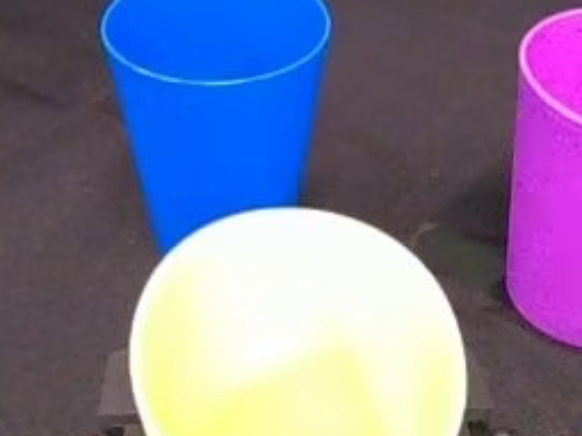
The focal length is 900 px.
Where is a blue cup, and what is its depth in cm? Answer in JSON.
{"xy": [215, 49], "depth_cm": 28.7}
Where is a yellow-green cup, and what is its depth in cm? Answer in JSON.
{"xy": [297, 361], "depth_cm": 17.8}
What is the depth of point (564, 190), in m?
0.224
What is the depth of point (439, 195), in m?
0.312
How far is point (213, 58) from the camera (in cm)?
28.8
